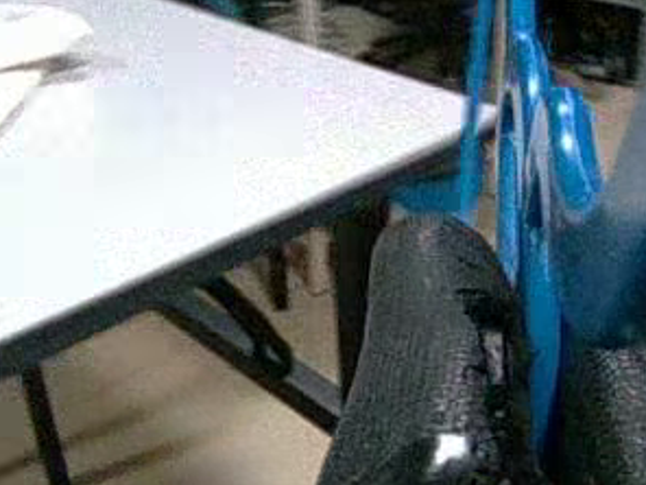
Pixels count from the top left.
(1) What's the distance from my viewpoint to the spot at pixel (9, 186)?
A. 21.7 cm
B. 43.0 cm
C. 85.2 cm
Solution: B
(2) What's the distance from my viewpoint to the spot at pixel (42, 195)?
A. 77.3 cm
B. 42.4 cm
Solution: B
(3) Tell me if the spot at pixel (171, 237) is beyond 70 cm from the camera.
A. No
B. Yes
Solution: A
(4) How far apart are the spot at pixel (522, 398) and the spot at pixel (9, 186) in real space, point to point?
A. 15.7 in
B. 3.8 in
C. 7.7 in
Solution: A
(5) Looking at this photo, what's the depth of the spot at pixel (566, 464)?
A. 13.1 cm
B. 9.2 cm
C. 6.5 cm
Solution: C
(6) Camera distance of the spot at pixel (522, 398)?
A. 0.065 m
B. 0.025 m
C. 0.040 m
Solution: A
